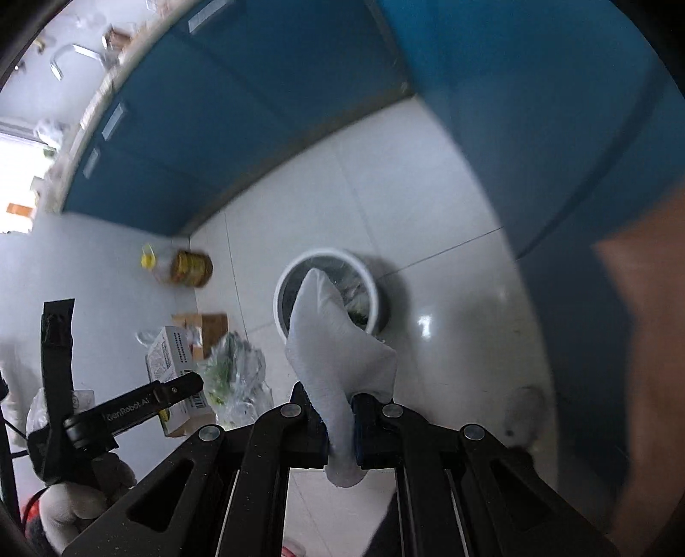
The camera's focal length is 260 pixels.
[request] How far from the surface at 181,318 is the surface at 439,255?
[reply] 97.9 cm
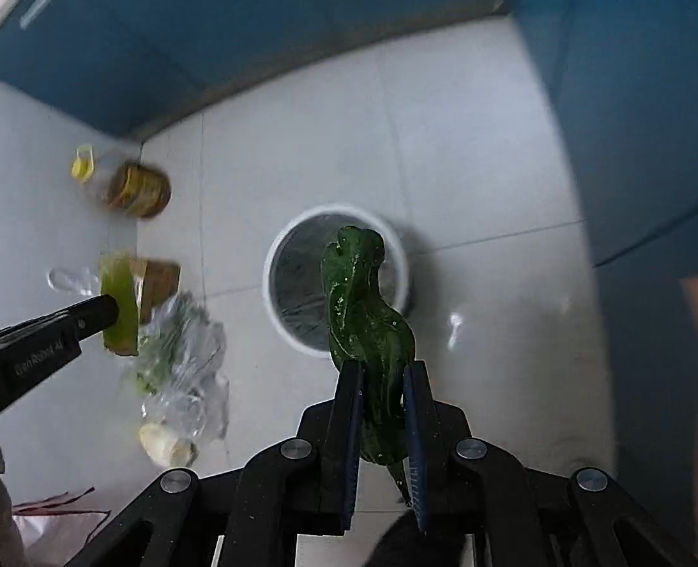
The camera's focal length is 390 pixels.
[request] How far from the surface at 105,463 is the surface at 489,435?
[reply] 98.1 cm
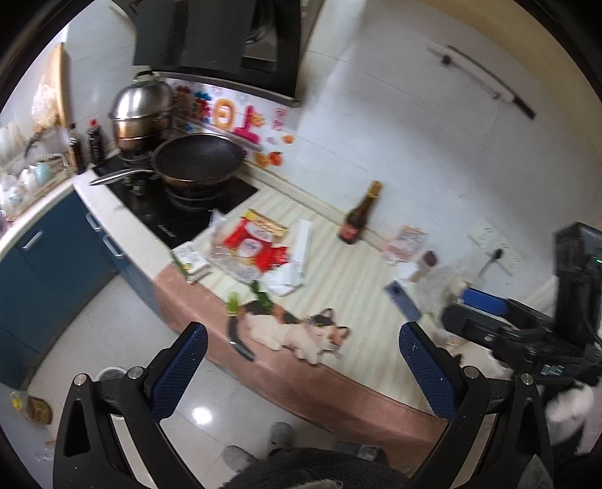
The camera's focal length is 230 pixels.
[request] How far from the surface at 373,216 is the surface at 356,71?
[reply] 47.6 cm
